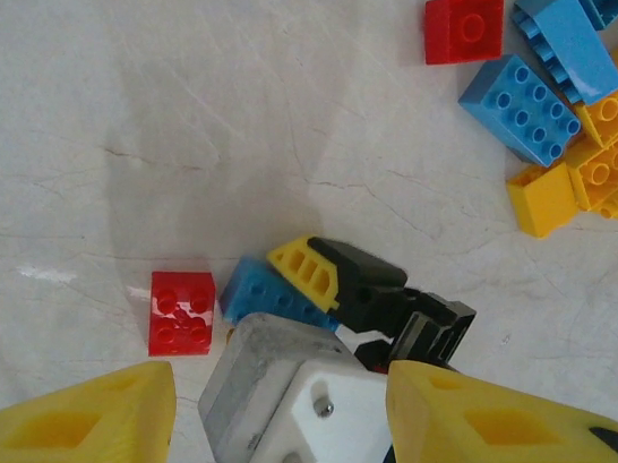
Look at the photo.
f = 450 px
- Is the gripper to the left of the blue brick at (506,95) in the image? (Y/N)
- Y
- Is the gripper to the left of the red lego at (463,22) in the image? (Y/N)
- Y
- Please estimate how far the blue brick at (506,95) lies ahead of the gripper tips along its pointing axis.
- Roughly 0.168 m
